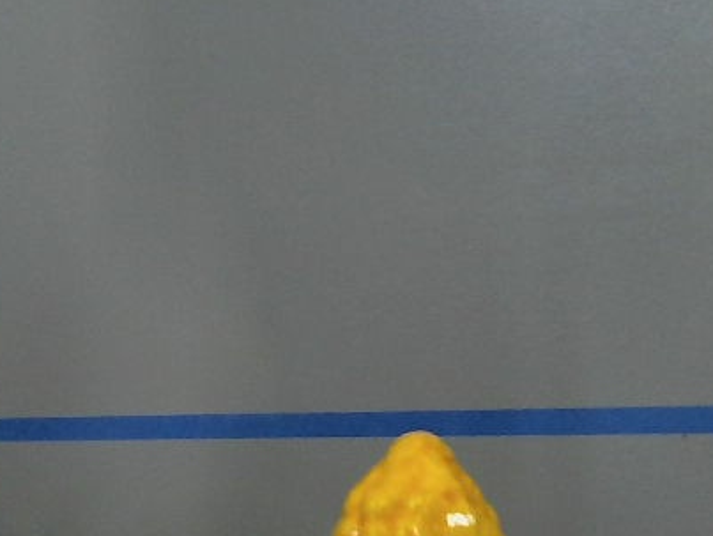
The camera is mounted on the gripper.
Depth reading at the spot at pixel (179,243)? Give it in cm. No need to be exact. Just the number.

34

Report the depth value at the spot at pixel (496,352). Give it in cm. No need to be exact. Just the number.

31

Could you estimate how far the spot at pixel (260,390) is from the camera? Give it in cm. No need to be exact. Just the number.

33

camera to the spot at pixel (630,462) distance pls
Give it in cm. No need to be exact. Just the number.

30

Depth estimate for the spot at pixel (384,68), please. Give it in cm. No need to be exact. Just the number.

33

